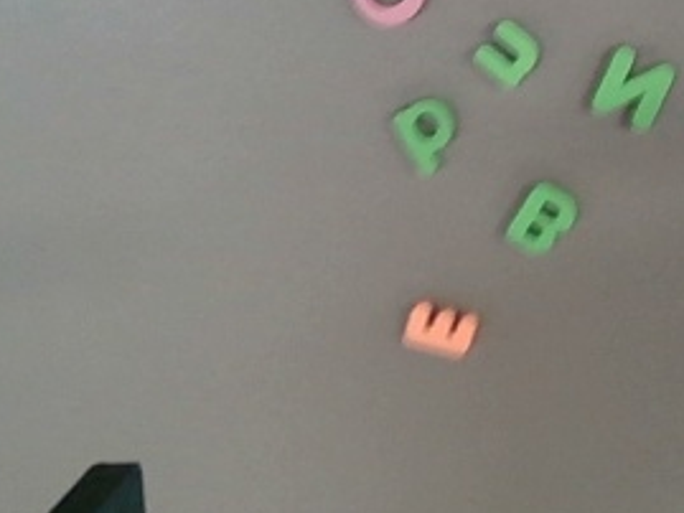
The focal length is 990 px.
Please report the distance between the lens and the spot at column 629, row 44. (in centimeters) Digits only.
43.4
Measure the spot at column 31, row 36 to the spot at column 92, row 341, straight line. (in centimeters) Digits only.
15.0
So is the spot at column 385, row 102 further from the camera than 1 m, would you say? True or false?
False
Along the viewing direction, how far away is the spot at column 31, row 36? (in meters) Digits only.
0.461
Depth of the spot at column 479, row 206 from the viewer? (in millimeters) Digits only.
469
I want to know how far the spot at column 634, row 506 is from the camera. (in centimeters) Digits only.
51.7
